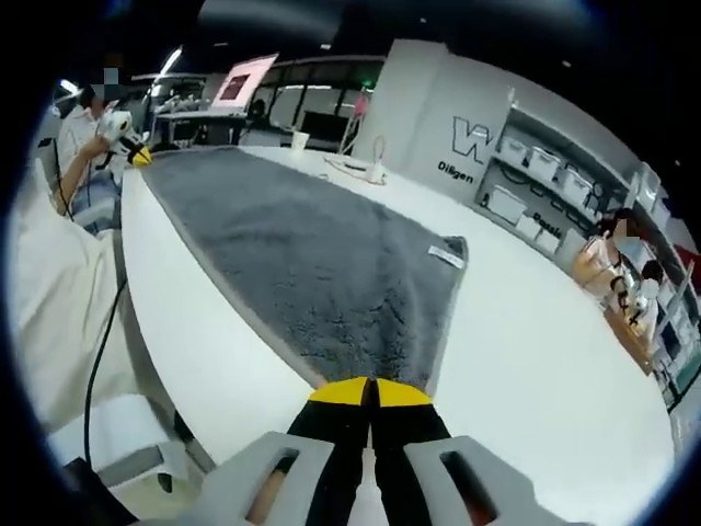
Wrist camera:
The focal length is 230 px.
Euclidean the point at (x=441, y=237)–the white table near (x=548, y=362)	0.263m
distance camera to the point at (x=195, y=255)	0.154m
estimated depth of the point at (x=211, y=430)	0.067m
